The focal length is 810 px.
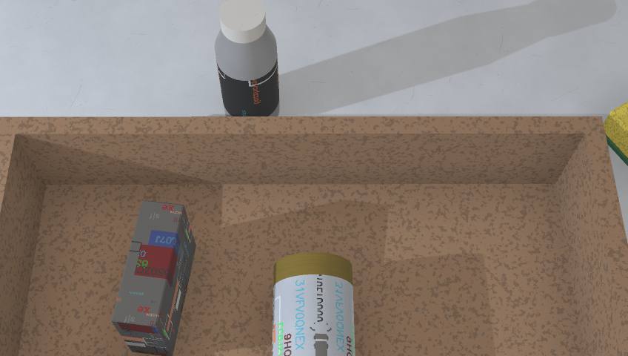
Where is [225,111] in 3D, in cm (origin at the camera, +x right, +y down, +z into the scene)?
(-6.7, -5.0, 61.6)

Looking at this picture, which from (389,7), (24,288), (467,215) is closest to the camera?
(24,288)

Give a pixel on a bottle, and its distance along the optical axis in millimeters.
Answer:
(246, 60), 543 millimeters

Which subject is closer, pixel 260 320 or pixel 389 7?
pixel 260 320

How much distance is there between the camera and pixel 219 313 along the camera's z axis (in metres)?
0.548

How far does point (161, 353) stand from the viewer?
0.528 metres

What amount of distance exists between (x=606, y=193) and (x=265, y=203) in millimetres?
232

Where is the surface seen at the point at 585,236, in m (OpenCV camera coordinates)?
(0.179, 0.038, 0.534)

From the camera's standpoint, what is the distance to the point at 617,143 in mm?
605

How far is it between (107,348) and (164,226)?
0.099 metres

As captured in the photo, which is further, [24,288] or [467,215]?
[467,215]

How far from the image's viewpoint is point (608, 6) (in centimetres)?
68.0

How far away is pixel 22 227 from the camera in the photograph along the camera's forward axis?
1.779ft

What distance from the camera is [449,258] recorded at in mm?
569

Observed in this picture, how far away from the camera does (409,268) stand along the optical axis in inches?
22.24

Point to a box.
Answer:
[155, 279]

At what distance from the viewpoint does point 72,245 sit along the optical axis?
571mm

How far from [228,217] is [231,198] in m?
0.015

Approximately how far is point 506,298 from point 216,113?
0.255 m
